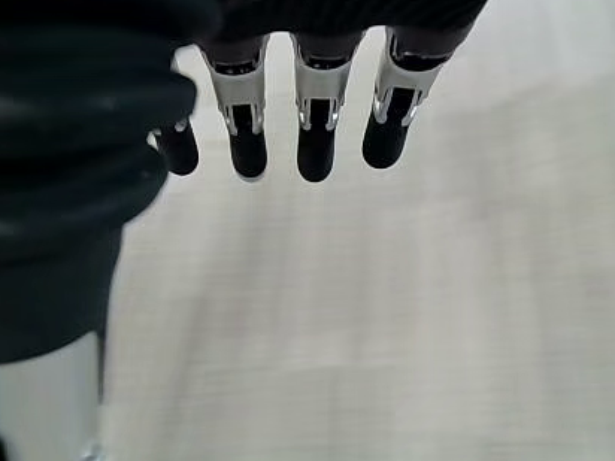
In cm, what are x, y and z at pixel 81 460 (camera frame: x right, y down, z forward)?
(-4.1, 4.1, 7.8)

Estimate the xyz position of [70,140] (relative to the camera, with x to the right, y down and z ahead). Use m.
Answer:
(-0.026, -0.010, 0.052)

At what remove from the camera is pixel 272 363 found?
53.8 centimetres

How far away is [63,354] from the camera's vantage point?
0.067 m

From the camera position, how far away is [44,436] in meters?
0.071

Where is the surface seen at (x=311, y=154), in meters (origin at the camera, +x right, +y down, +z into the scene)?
(0.001, -0.032, 0.209)

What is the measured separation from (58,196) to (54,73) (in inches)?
0.55

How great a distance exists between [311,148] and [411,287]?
403mm

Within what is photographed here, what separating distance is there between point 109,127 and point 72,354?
0.036 meters

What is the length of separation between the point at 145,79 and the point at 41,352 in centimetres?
4.1

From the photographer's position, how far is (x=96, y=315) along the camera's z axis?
2.75 inches

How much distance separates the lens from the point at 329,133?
0.622 feet

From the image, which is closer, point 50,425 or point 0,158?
point 0,158

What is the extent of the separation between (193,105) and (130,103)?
1.1 cm

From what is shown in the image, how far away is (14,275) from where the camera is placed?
0.057 m

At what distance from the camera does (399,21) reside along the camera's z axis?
0.279 feet

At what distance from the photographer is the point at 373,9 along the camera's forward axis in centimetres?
8.0

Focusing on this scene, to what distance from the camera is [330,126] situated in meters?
0.185

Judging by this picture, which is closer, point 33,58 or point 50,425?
point 33,58
